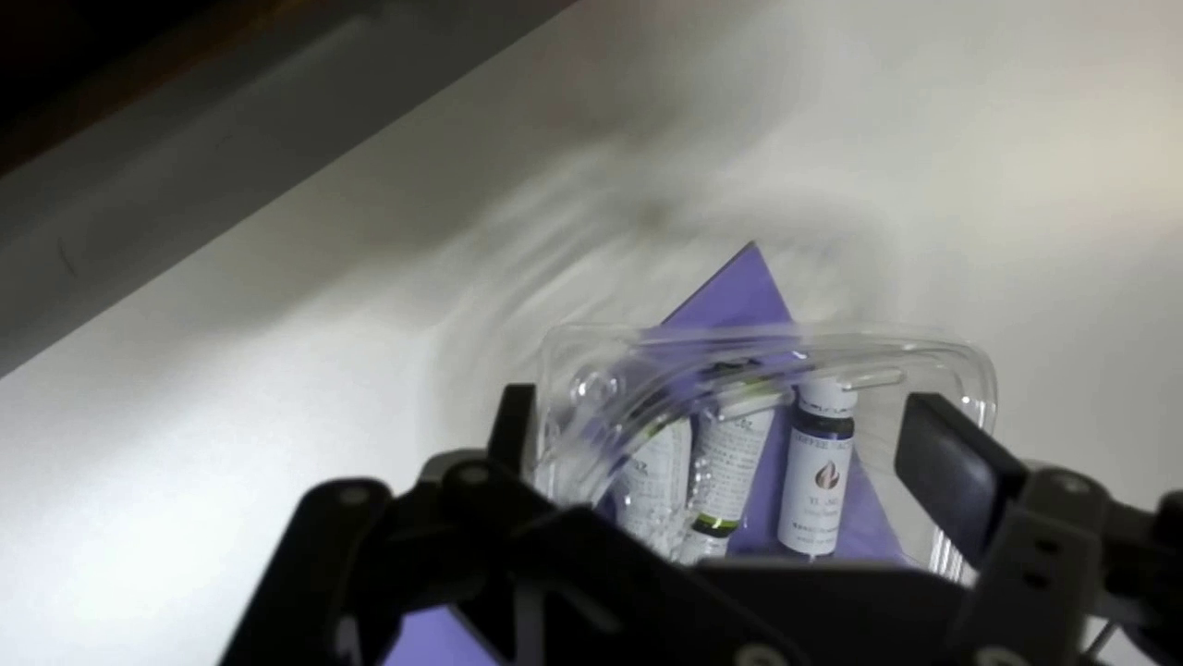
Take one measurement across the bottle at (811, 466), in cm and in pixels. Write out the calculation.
Actual size ≈ 2.5 cm
Edges: (787, 463), (848, 471)
Apparent size = √((848 - 787)² + (471 - 463)²) = 62 px
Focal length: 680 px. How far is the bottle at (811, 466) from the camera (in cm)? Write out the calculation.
Distance from the camera = focal length · actual size / apparent size = 680 · 2.5 / 62 = 27.4 cm
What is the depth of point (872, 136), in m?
0.282
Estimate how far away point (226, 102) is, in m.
0.170
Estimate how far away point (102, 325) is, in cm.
16.7
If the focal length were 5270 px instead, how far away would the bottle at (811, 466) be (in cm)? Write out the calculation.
Distance from the camera = focal length · actual size / apparent size = 5270 · 2.5 / 62 = 212.5 cm
